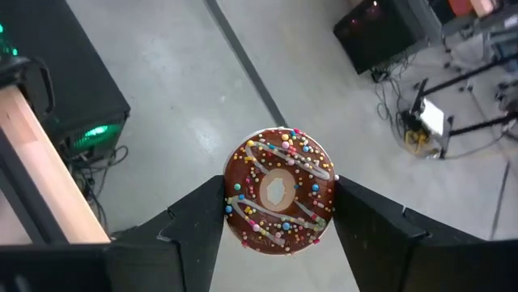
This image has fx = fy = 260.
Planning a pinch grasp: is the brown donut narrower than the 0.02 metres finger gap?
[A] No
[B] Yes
[A] No
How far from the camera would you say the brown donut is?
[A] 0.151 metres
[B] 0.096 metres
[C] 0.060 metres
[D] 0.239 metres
[B] 0.096 metres
